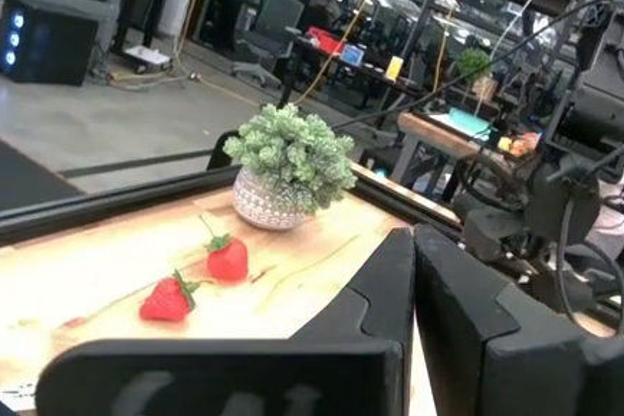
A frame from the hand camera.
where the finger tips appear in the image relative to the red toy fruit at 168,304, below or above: above
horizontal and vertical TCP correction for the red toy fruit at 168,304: left 15.7 cm, down 15.8 cm
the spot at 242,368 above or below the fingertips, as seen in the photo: below
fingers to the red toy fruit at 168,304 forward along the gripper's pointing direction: 19.1 cm
